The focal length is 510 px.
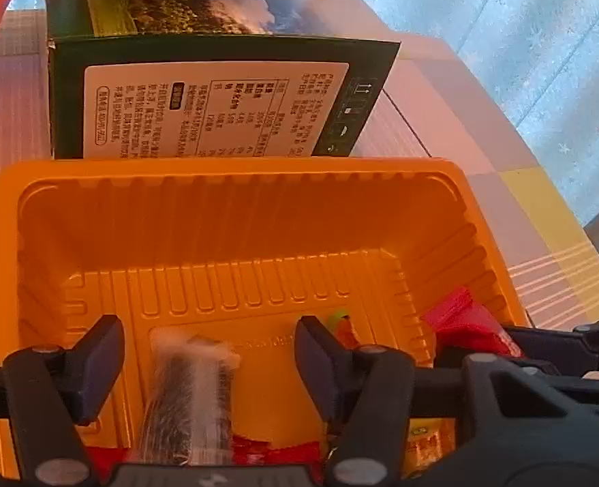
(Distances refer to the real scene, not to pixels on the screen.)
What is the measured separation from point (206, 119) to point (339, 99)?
8.6cm

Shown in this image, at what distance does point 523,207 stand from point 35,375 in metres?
0.45

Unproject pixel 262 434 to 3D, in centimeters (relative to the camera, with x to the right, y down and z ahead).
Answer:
(-1.7, 10.0, 25.3)

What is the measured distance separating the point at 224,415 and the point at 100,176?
0.13 meters

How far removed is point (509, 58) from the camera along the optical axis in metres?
0.68

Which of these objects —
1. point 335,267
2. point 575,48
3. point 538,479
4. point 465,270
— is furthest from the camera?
point 575,48

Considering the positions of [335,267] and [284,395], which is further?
[335,267]

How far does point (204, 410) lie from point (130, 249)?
98mm

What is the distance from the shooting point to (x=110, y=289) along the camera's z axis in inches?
10.43

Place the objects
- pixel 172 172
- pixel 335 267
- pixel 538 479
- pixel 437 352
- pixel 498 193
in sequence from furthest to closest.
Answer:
pixel 498 193
pixel 335 267
pixel 172 172
pixel 437 352
pixel 538 479

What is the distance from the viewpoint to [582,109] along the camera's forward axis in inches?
30.73

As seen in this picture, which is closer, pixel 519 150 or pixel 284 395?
pixel 284 395

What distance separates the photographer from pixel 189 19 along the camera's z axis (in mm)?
230

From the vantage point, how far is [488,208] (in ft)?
1.41

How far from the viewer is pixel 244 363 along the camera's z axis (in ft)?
0.89

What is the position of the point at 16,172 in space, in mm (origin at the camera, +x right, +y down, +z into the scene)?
(-130, -32, 207)

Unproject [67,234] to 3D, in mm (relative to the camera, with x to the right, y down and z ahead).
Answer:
(-116, -3, 237)

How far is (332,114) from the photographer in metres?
0.31

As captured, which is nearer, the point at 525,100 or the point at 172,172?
the point at 172,172

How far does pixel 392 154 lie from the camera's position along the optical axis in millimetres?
428

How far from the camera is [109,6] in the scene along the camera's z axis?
21.7cm

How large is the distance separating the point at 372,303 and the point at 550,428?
0.25 metres

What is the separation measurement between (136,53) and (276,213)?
11.5 centimetres
